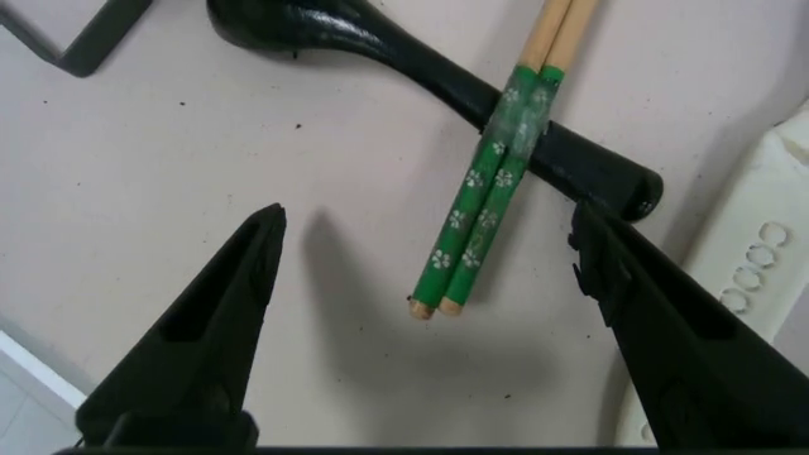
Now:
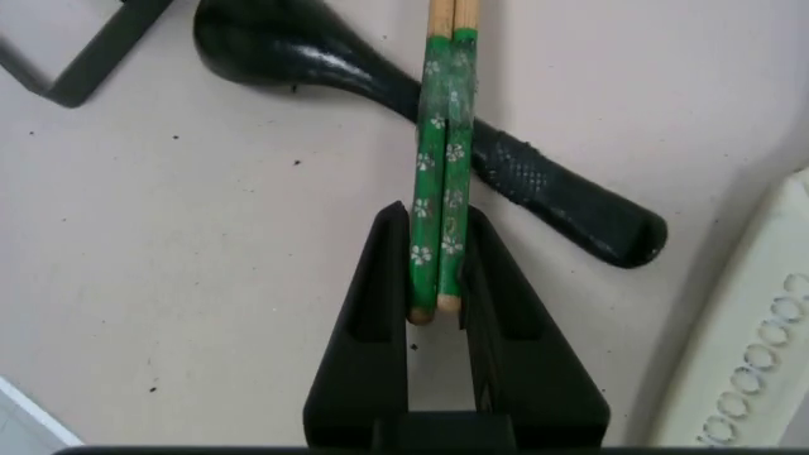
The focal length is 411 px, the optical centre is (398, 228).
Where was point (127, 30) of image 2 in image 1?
out of view
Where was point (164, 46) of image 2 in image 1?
[170, 14]
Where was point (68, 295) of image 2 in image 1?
[85, 257]
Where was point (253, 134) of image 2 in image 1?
[258, 100]
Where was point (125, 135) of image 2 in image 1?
[134, 103]
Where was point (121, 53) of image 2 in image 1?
[128, 22]
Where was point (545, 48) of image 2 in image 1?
out of view
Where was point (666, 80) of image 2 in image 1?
out of view
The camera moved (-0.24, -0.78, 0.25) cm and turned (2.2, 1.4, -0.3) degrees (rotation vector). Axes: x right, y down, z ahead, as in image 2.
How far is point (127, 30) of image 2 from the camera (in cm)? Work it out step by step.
In image 1: out of view, so can't triangulate
Estimated depth ≈ 15.7 cm
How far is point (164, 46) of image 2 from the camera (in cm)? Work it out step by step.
In image 1: (170, 14)
Lens distortion: small
Without the rotation = (170, 14) rotated by (-2.2, -1.4, 0.3) degrees = (162, 30)
Disparity in y = 30 - 46 = -16 px
Pixels from centre = 30 - 228 = -198 px
Depth = (focal length × move down - pixels from centre × move ahead) / disparity = (411 × (-0.78) - (-198) × 0.25) / (-16) = (-320.58 - (-49.5)) / (-16) = -271.08 / (-16) = 16.9 cm
